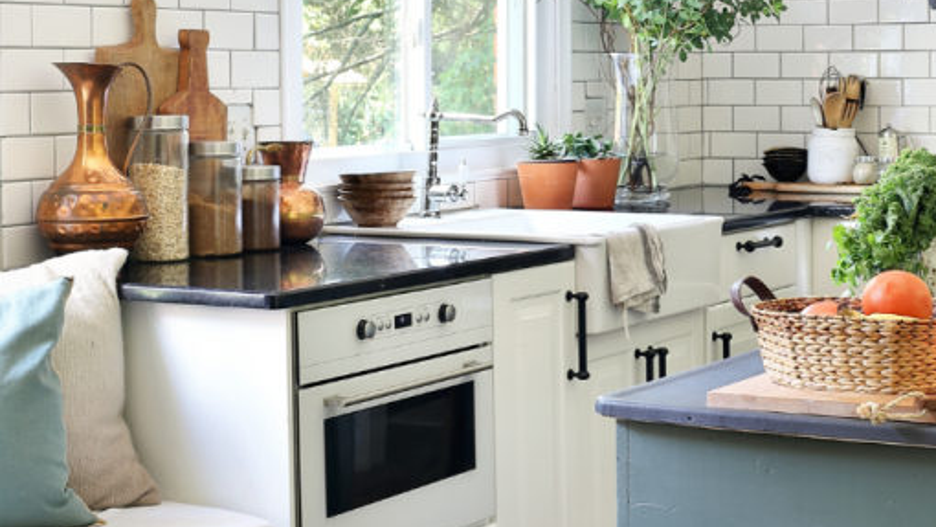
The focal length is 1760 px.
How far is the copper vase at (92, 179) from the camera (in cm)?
348.8
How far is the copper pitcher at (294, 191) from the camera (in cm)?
400.4
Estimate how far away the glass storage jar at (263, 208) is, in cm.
381.4
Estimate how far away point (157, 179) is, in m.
3.586
